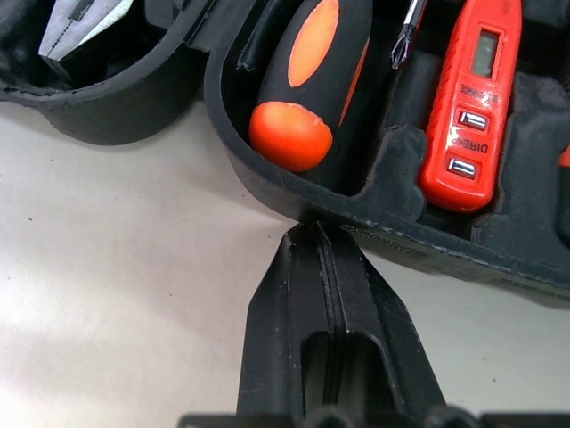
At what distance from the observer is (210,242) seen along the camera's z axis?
0.10 meters

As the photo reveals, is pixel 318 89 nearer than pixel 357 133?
Yes

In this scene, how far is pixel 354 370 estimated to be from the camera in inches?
2.38

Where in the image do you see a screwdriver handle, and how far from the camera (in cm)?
(299, 88), 8.4 cm

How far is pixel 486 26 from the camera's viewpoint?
9.9 centimetres

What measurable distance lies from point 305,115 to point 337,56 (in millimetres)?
19

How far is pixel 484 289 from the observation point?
0.328ft

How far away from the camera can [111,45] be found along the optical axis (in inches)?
3.87

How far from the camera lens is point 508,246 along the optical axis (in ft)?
0.27

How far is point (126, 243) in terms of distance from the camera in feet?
0.33

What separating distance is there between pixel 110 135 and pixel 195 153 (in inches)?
0.95

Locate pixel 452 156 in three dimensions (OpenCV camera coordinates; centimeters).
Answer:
(4.2, -1.5, 8.8)

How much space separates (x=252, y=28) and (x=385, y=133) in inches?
1.74

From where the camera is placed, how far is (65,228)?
3.97 inches

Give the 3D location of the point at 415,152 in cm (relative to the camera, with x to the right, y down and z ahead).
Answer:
(3.3, -1.6, 8.9)
